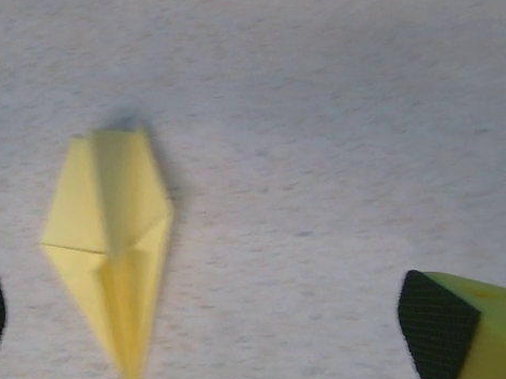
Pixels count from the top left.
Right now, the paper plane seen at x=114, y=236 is 24.0 cm from the gripper tips.
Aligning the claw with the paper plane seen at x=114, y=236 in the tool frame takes 6.4 cm left and 13.7 cm down.
